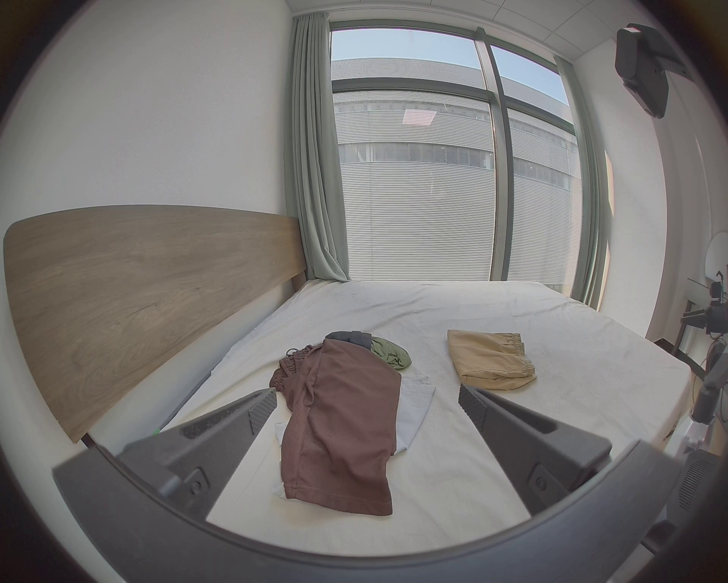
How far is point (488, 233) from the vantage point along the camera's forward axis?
4.799 ft

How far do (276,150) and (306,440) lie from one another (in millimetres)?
1429

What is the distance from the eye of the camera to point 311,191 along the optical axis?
1.226 metres

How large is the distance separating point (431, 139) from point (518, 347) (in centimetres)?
157.9

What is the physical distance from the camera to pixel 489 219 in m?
1.430

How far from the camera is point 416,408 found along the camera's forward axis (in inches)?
15.29

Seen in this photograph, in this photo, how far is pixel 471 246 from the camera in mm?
1498

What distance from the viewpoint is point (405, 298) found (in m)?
1.071

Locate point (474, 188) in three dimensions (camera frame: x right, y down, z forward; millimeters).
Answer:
(902, -851, 1361)

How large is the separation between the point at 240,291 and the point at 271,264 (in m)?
0.293

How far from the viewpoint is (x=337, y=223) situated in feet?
4.360

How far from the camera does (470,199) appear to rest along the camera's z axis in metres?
1.388

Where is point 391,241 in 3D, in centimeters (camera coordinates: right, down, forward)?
(21.5, -39.7, 149.6)

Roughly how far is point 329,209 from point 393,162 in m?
0.625

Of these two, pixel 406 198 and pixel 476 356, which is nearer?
pixel 476 356

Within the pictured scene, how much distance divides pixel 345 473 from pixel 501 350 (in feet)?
1.712

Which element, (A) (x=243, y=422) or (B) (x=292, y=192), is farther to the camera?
(B) (x=292, y=192)

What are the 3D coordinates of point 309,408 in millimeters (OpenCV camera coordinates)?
(-106, 229, 346)

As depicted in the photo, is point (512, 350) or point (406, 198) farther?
point (406, 198)

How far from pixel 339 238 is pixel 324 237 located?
0.383 feet

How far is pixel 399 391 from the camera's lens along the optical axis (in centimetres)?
42.1

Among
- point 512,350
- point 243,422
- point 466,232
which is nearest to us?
point 243,422

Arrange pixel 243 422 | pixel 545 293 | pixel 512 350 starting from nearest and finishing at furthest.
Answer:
pixel 243 422 < pixel 512 350 < pixel 545 293
